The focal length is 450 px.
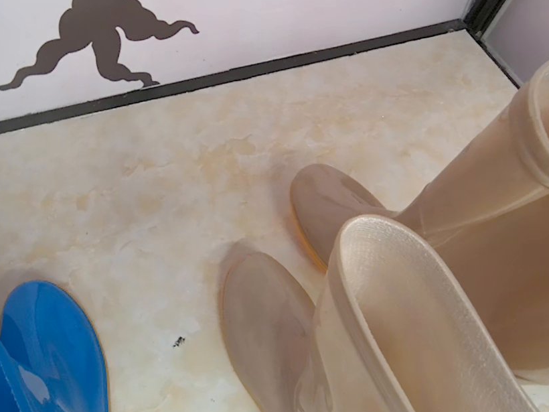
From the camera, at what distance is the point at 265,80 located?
2.043ft

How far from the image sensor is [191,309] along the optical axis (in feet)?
1.476

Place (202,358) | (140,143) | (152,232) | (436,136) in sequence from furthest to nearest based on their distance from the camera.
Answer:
(436,136) > (140,143) > (152,232) > (202,358)

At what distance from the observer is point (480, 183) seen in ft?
0.879

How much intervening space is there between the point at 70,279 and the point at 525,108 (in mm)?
404

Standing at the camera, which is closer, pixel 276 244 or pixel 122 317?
pixel 122 317

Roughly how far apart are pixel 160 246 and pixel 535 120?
357 millimetres

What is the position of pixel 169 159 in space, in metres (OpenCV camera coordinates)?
(-0.129, -0.054, 0.531)

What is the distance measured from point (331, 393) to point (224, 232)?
0.930ft

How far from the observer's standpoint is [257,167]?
0.550 meters

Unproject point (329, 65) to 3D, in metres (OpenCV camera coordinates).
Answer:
(0.075, -0.191, 0.660)

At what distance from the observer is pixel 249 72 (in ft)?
2.142

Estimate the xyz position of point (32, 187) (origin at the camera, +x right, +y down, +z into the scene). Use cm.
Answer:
(-27.4, -2.0, 47.7)

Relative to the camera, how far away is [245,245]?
497 mm

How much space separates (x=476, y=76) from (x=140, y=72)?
490 mm

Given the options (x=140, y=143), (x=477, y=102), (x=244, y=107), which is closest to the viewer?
(x=140, y=143)

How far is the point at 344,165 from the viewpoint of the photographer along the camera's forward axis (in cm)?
57.8

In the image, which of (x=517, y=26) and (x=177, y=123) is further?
(x=517, y=26)

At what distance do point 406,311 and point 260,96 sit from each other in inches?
16.88

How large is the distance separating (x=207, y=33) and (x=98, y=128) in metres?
0.190

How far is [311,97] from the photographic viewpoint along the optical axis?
624 millimetres

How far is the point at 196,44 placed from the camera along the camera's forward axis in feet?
1.966
